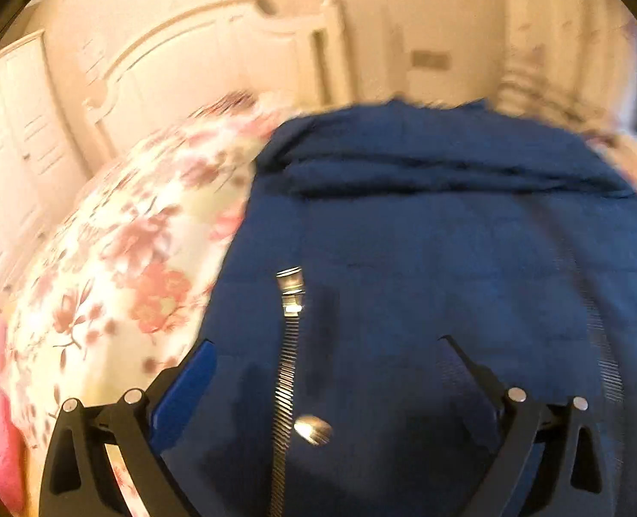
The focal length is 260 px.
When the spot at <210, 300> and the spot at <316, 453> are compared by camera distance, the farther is the spot at <210, 300>.
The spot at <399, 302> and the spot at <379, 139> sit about 15.0 cm from each other.
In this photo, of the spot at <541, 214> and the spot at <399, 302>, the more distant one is the spot at <541, 214>.
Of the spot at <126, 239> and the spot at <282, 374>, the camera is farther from the spot at <126, 239>.
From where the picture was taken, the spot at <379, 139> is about 21.0 cm away.
